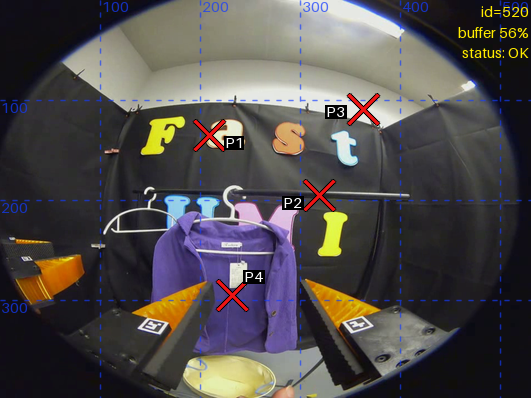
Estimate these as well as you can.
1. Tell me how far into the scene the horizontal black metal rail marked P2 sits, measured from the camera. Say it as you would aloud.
Fifteen inches
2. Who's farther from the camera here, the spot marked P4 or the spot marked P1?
The spot marked P1
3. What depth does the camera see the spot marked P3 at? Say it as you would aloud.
Forty-six inches
